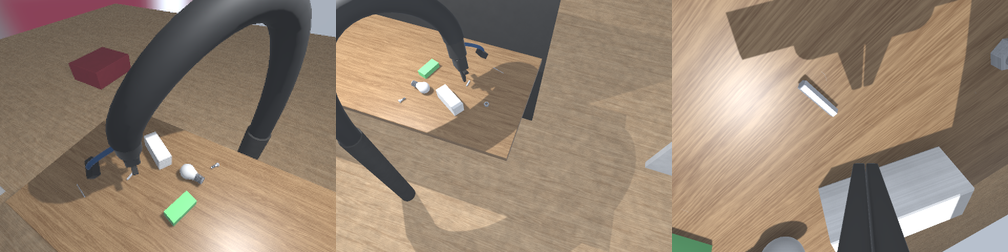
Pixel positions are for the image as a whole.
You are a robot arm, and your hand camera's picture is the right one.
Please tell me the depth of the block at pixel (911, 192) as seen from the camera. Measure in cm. 18.0 cm
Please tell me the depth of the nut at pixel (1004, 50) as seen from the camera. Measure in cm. 14.4 cm
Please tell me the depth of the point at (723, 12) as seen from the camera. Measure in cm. 9.7 cm
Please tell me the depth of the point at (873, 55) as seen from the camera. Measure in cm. 12.9 cm
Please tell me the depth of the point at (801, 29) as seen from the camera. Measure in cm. 11.0 cm
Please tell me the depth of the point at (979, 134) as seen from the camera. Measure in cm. 21.7 cm
